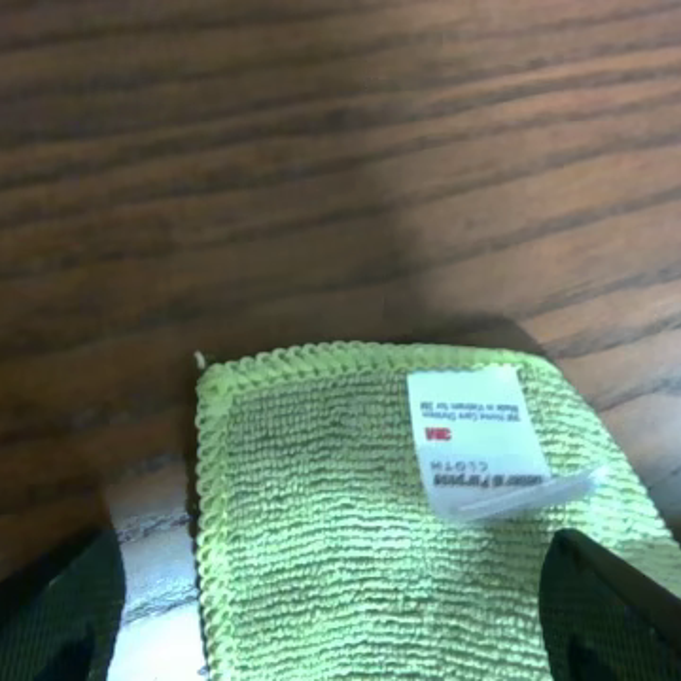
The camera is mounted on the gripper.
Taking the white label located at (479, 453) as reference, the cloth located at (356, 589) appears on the left side in the photo.
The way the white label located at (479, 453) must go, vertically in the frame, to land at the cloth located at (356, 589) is down.
